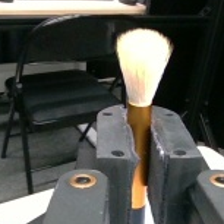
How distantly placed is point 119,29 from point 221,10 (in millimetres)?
425

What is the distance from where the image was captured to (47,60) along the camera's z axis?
105.7 centimetres

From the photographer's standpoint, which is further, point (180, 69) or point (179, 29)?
point (180, 69)

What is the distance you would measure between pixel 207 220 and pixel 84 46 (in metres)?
1.041

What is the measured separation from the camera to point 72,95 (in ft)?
4.072

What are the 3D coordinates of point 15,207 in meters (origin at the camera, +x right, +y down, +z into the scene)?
(-0.134, 0.133, 0.435)

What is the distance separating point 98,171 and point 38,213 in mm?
385

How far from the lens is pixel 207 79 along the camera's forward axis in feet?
4.528

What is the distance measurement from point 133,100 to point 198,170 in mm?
30

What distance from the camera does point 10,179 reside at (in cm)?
138.2

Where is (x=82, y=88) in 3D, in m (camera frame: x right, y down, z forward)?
(-0.119, -0.094, 1.315)

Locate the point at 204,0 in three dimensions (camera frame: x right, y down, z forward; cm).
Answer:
(35.7, -42.9, 125.3)

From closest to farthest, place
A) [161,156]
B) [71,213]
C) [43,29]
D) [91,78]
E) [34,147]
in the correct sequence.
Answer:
[71,213] → [161,156] → [43,29] → [91,78] → [34,147]

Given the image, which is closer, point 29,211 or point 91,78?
point 29,211

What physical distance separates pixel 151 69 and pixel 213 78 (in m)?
1.378

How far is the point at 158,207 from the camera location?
0.285 ft

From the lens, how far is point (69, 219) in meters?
0.061

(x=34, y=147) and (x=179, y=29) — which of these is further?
(x=34, y=147)

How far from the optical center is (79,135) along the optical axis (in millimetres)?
1732

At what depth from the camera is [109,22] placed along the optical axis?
40.26 inches

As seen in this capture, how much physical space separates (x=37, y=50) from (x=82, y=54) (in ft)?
0.594

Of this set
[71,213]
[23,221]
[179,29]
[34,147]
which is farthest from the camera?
[34,147]

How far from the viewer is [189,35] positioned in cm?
133.3
